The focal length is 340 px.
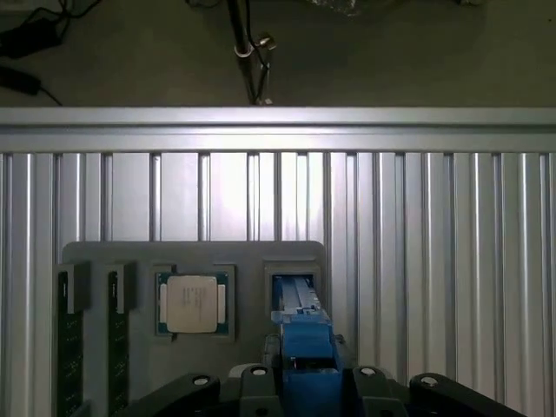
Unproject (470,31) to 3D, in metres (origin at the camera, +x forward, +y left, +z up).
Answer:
(1.139, -0.650, 0.609)

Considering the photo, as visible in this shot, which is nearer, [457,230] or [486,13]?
[457,230]

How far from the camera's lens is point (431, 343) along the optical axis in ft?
0.900

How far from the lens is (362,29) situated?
1.120 meters

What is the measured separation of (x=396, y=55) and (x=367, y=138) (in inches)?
39.81

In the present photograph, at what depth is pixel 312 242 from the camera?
0.268 metres

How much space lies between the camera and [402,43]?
112.4 centimetres

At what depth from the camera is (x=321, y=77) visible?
1107mm

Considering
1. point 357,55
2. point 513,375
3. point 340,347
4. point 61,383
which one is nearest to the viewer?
point 340,347

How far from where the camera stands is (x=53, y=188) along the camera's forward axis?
27.4 cm

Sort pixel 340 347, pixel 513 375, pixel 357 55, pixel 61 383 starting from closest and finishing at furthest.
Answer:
pixel 340 347 → pixel 61 383 → pixel 513 375 → pixel 357 55

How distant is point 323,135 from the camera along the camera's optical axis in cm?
27.9

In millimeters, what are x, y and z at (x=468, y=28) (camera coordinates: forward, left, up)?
(1140, -645, 622)

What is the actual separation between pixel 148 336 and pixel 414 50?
1206 mm

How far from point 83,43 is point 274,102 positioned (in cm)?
65.7

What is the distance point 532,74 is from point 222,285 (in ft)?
4.465

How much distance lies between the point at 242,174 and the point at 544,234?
253 millimetres

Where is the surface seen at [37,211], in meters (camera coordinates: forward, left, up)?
(0.273, 0.194, 0.001)

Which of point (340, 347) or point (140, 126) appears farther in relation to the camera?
point (140, 126)

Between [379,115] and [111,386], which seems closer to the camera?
[111,386]

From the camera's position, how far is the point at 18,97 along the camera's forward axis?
43.61 inches

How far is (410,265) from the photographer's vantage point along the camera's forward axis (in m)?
0.276

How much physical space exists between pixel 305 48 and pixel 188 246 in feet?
3.373
